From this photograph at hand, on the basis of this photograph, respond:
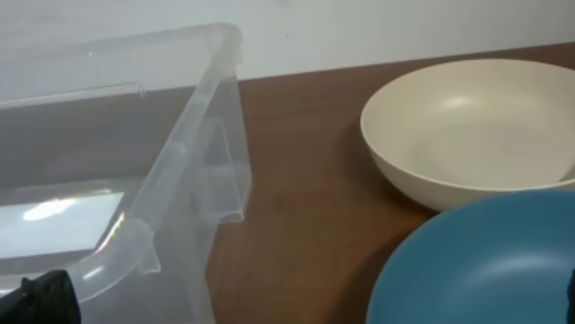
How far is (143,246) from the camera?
7.40 inches

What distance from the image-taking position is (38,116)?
1.446 feet

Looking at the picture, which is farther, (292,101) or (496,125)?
(292,101)

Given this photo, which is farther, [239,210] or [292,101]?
[292,101]

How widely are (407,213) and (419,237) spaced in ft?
0.30

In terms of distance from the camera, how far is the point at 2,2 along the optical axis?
24.38 inches

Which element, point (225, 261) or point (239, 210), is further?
point (239, 210)

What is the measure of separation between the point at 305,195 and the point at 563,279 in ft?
0.64

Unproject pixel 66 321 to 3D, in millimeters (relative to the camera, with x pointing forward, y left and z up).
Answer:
(96, 41, -30)

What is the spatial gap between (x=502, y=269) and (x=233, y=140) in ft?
0.67

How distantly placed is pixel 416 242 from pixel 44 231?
1.027ft

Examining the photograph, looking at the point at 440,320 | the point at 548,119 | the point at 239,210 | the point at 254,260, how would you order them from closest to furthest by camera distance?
the point at 440,320
the point at 254,260
the point at 239,210
the point at 548,119

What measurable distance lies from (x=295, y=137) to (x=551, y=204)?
25.8 cm

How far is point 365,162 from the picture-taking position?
43.2 centimetres

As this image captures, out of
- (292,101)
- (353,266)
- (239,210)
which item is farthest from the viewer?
(292,101)

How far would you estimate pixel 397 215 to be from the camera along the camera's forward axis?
368mm

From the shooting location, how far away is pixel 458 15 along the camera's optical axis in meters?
0.57

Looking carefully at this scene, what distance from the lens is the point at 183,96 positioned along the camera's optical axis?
16.32 inches

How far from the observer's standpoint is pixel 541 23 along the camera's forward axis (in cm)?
56.3

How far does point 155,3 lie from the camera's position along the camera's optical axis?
0.60 m

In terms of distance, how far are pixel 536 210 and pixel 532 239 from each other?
1.8 centimetres

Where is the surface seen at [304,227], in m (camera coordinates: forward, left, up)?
(0.375, -0.013, -0.049)

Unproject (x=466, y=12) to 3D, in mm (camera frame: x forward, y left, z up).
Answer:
(566, -217, 180)
